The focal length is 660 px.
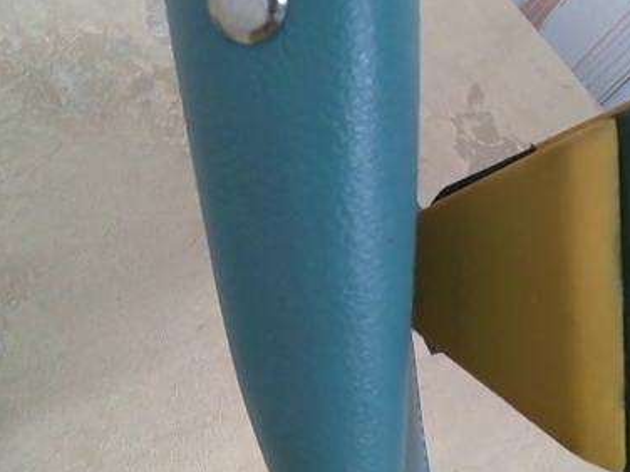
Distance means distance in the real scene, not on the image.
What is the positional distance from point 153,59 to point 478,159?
0.737 feet

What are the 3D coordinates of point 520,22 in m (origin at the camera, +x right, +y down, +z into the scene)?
(0.190, -0.197, 0.612)

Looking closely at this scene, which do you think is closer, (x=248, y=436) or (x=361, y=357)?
(x=361, y=357)

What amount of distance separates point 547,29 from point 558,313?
2.280 feet

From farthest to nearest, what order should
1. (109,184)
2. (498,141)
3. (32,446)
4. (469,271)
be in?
1. (498,141)
2. (109,184)
3. (32,446)
4. (469,271)

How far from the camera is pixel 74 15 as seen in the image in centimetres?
35.4

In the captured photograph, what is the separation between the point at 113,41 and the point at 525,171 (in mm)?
330

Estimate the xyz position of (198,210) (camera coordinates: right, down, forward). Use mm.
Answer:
(-56, -12, 318)

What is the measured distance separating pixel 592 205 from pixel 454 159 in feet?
1.277

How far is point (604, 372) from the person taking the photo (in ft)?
0.205

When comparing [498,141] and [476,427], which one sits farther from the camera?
[498,141]

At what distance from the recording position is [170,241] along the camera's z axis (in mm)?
301

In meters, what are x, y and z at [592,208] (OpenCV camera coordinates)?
(0.026, -0.003, 0.061)

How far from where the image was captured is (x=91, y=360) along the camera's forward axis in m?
0.253

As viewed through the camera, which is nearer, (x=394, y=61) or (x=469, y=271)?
(x=394, y=61)

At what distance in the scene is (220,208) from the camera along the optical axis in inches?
2.40

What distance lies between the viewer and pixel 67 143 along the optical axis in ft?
1.004

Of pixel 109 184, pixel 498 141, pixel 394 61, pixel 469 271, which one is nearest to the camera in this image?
pixel 394 61

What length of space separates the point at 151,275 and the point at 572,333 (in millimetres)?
244

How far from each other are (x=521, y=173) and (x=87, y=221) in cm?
25.0

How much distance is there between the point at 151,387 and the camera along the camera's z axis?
0.258m

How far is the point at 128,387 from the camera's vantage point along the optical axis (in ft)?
0.832

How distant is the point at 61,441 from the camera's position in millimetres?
231
